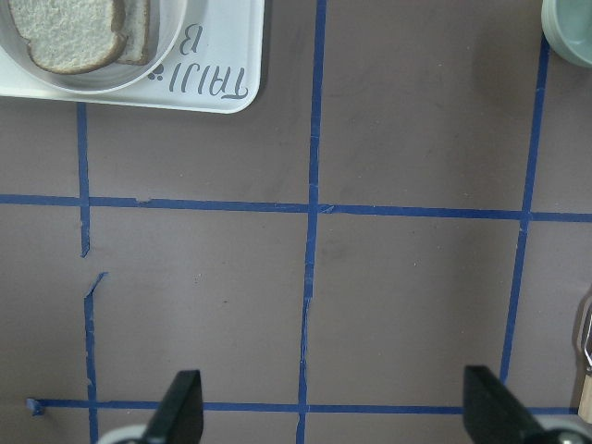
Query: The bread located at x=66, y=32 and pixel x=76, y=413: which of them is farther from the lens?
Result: pixel x=76, y=413
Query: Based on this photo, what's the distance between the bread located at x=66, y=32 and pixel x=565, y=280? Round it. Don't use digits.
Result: fifty-eight centimetres
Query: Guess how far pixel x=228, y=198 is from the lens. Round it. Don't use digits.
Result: forty-six centimetres
